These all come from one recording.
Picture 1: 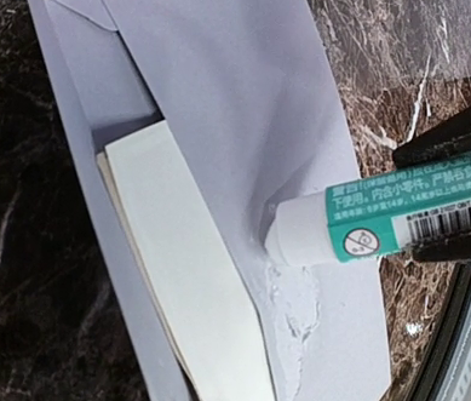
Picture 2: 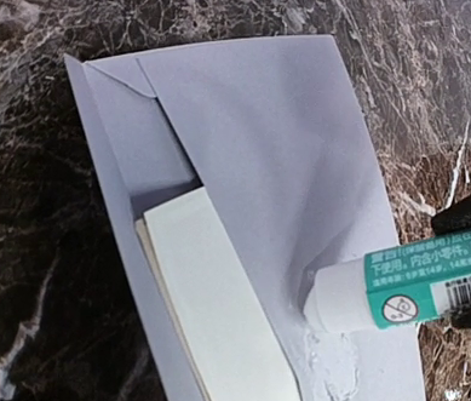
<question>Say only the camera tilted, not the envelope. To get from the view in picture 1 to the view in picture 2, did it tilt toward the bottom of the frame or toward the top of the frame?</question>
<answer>toward the top of the frame</answer>
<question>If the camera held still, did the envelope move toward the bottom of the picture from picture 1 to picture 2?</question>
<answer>yes</answer>
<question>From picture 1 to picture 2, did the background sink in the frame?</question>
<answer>yes</answer>
